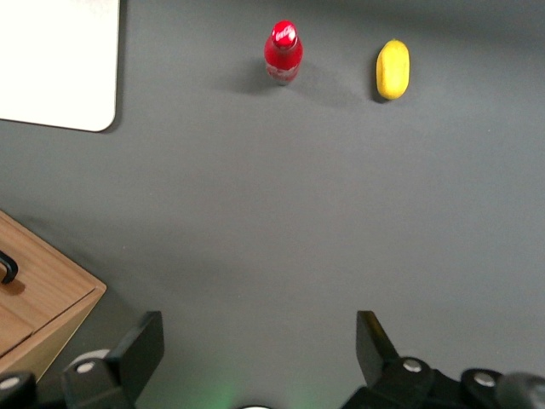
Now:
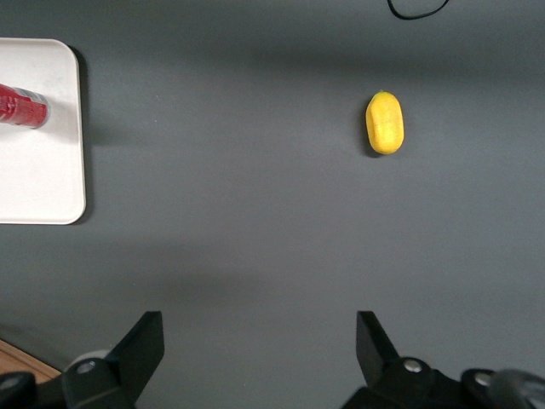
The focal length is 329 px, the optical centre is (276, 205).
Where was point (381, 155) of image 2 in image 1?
[386, 100]
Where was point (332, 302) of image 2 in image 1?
[325, 231]
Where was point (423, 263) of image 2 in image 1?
[411, 206]
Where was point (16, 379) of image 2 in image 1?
on the gripper
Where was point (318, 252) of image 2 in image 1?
[318, 184]
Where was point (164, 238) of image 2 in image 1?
[182, 154]
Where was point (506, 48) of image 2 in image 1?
[515, 13]
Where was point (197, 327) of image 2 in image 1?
[202, 239]
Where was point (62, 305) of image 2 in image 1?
[85, 205]
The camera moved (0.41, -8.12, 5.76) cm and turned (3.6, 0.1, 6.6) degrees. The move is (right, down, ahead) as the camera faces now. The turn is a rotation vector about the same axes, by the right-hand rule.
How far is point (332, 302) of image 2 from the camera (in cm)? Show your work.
Match in image 1: (325, 231)
Lens distortion: small
Corrected for the turn = (325, 231) rotated by (-3.6, -0.1, -6.6) degrees = (329, 246)
Disparity in y = 246 - 302 = -56 px
Pixels from centre = 246 - 205 = 41 px
Depth = (focal length · move down - pixels from centre · move ahead) / disparity = (329 · (-8.12) - 41 · 5.76) / (-56) = (-2671.48 - 236.16) / (-56) = -2907.64 / (-56) = 51.9 cm
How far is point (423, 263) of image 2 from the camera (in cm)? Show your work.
Match in image 1: (411, 206)
Lens distortion: small
Corrected for the turn = (411, 206) rotated by (-3.6, -0.1, -6.6) degrees = (411, 211)
Disparity in y = 211 - 263 = -52 px
Pixels from centre = 211 - 205 = 6 px
Depth = (focal length · move down - pixels from centre · move ahead) / disparity = (329 · (-8.12) - 6 · 5.76) / (-52) = (-2671.48 - 34.56) / (-52) = -2706.04 / (-52) = 52.0 cm
